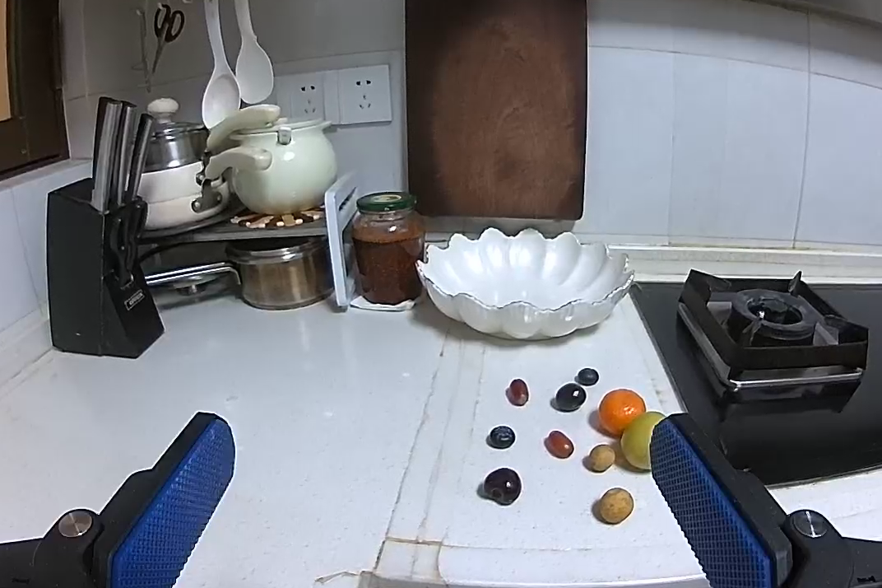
If you wanted to hide one of these under the other, which would go underneath, the wall-hung cutting board at x=495, y=53 or the jar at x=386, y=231?

the jar

In an unaltered print of this photo, which half, right or left, should you tell a friend to check for the knife block at x=102, y=309?

left

To widen the gap between the jar and the knife block at x=102, y=309, which way in the picture should the jar be slid, left or right?

right

Which way should the wrist camera pan, right or left, to push the yellow-green round fruit at x=637, y=435 out of the image soonest?

left

With the camera looking straight north, which compass direction, east or west, leads from the yellow-green round fruit at x=637, y=435 toward the jar?

west

Scanned at equal distance, which of the wall-hung cutting board at x=495, y=53 or the jar would fill more pixels of a time-of-flight sensor's image?

the wall-hung cutting board

